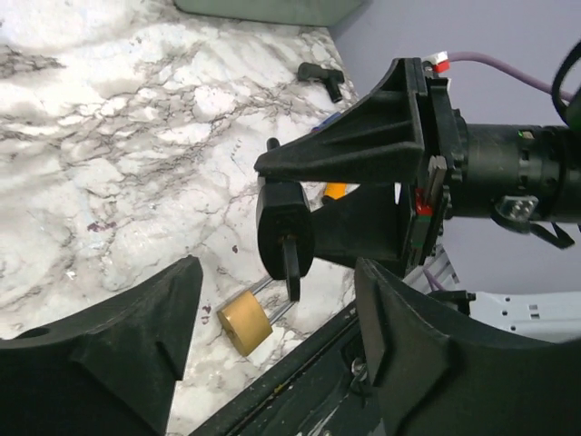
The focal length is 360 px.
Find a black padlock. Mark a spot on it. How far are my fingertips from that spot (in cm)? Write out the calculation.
Where the fingertips would meet: at (277, 267), depth ≈ 14.9 cm
Black padlock: at (285, 232), depth ≈ 17.5 cm
Forward = object depth − fingertip depth = 17.5 − 14.9 = 2.6 cm
Right of the fingertips ≈ 0.3 cm
Down from the fingertips ≈ -1.4 cm
Straight-line distance = √(forward² + right² + down²) = √(2.6² + 0.3² + (-1.4)²) = 3.0 cm
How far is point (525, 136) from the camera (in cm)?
19.2
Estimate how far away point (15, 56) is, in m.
0.33
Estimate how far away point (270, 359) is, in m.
0.40
